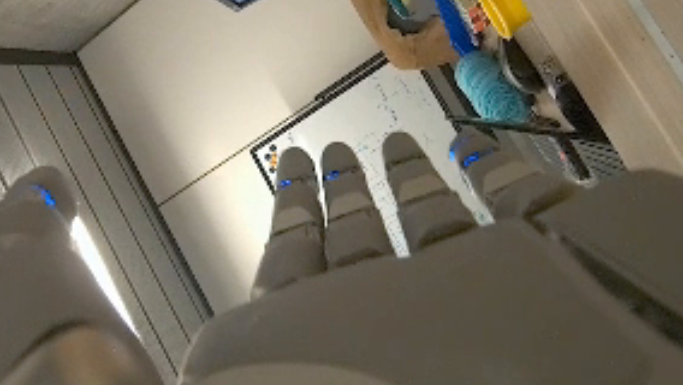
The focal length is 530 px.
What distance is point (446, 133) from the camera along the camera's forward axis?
217.5 cm

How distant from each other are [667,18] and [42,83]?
7.989 feet

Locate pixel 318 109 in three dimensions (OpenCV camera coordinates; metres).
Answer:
(-0.108, -0.324, 2.235)

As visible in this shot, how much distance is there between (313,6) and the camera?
7.905ft

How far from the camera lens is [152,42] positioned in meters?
2.499

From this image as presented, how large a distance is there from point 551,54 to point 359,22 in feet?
5.388

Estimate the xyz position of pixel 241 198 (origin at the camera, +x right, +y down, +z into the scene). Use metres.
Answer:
(-0.501, 0.023, 2.585)

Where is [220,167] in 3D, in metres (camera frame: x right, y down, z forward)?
(-0.608, -0.116, 2.568)

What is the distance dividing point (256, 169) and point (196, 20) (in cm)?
73.7

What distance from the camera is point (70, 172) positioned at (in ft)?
7.015

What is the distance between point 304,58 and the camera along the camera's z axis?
244.7cm

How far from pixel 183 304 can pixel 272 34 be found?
1.246 metres

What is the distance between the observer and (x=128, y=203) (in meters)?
2.411

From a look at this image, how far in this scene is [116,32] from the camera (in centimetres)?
250.7

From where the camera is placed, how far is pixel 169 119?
2547 mm

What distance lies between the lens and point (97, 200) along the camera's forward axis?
2211 mm

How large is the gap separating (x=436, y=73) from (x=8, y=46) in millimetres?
1859

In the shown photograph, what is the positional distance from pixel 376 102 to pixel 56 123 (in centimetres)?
139.6
